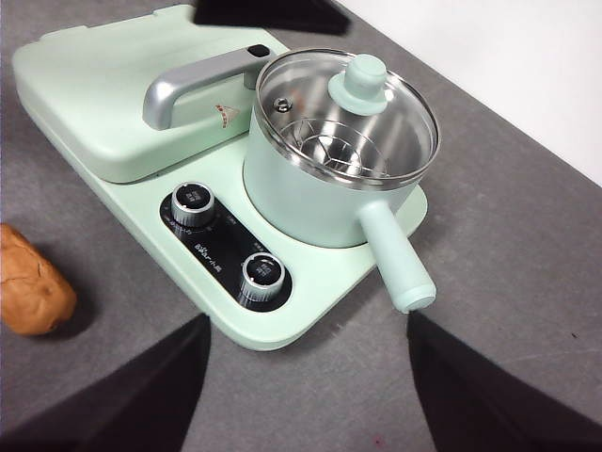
From the end effector fingertips to the potato near 30,281 it is 267 mm.
